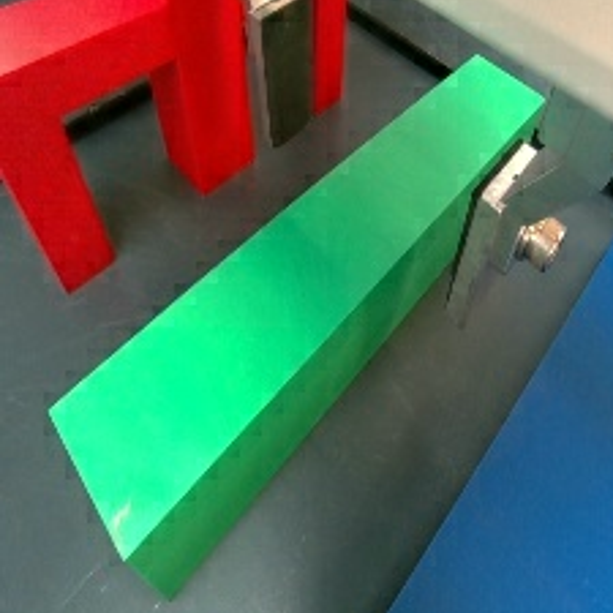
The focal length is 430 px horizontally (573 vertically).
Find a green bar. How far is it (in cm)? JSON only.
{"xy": [175, 434], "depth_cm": 10.4}
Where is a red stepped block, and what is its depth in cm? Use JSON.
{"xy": [167, 17], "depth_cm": 14.7}
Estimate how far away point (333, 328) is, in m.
0.12
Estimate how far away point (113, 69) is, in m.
0.14
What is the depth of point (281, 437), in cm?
12.8
